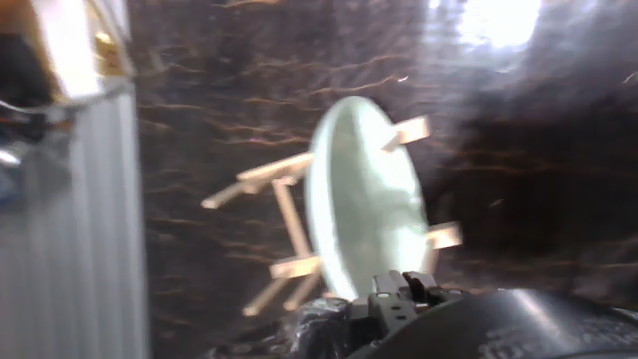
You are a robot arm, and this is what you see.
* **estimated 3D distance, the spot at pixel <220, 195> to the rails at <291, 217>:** 4.3 inches
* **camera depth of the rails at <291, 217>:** 20.6 inches
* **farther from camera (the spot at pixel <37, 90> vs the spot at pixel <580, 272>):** the spot at pixel <37, 90>
